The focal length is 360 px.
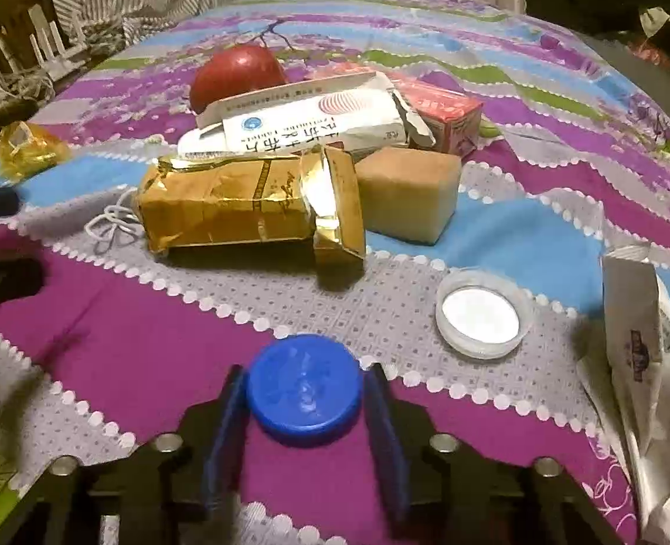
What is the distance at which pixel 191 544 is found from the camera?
0.263ft

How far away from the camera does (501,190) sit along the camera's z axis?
0.610ft

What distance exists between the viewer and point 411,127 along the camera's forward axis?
184 mm

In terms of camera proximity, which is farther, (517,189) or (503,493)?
(517,189)

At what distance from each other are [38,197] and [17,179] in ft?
0.203

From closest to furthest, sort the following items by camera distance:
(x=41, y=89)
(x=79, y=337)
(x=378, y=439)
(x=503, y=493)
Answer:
1. (x=503, y=493)
2. (x=378, y=439)
3. (x=79, y=337)
4. (x=41, y=89)

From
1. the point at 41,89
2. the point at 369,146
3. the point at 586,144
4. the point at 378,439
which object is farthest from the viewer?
the point at 41,89

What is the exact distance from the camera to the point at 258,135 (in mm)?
180

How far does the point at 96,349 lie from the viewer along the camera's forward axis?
0.404 feet

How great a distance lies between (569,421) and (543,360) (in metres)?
0.027

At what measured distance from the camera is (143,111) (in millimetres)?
278

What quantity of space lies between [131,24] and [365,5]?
861 millimetres

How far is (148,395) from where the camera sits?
11.3 cm

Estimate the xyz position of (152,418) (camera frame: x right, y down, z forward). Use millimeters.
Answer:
(-63, 51, 107)

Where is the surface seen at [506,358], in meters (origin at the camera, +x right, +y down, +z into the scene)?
(0.066, 0.032, 0.124)

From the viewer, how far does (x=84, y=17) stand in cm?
80.3

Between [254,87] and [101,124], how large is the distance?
0.648 ft

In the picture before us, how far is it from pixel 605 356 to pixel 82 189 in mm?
319

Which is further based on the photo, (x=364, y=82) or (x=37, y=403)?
(x=364, y=82)

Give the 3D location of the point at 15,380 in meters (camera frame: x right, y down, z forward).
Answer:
(-0.144, 0.048, 0.110)

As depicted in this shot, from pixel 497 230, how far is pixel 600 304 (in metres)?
0.065

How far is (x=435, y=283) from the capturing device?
0.147 m
